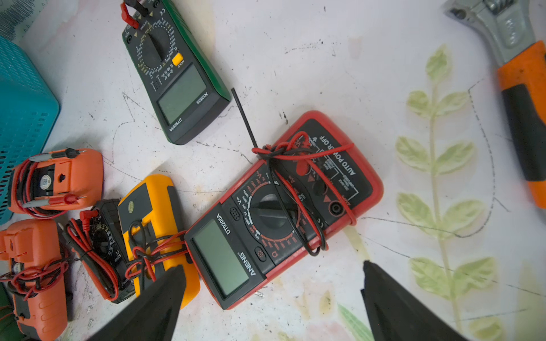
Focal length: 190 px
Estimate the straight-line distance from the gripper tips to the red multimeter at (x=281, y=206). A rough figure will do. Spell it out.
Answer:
Sixty-two millimetres.
